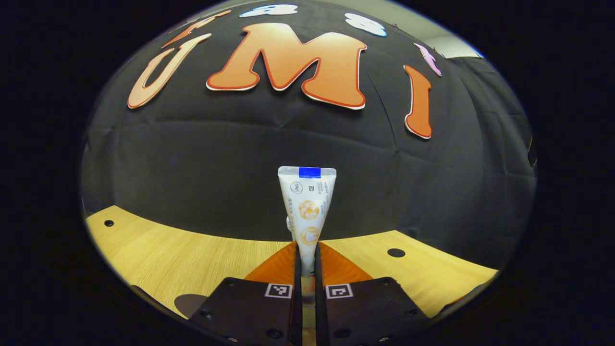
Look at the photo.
3D distance between pixel x=312, y=126 and pixel x=202, y=264: 17 inches
pixel x=382, y=241 distance from lens: 16 inches
spatial distance pixel x=251, y=224 to pixel x=382, y=241: 16 inches
more distant: pixel x=251, y=224 or pixel x=282, y=86: pixel x=251, y=224
pixel x=312, y=126 distance from viewpoint: 12 inches
line length pixel x=309, y=70 to pixel x=282, y=86: 3 inches
